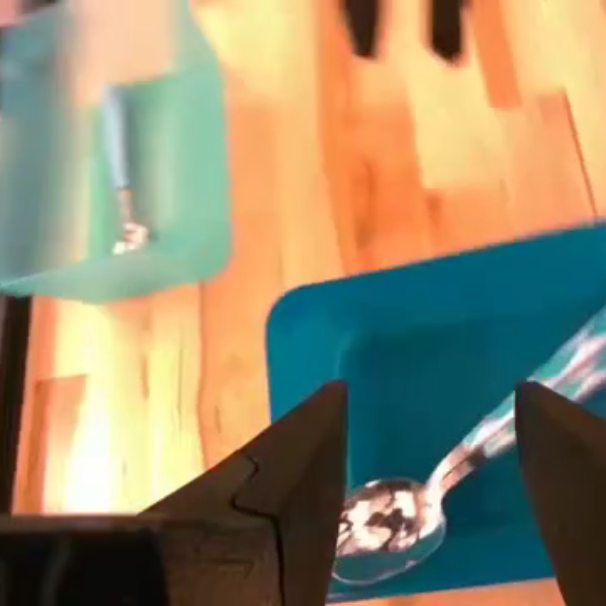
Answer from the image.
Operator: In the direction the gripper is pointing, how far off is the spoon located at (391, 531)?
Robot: 0.069 m
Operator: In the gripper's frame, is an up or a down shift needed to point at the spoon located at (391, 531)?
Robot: down
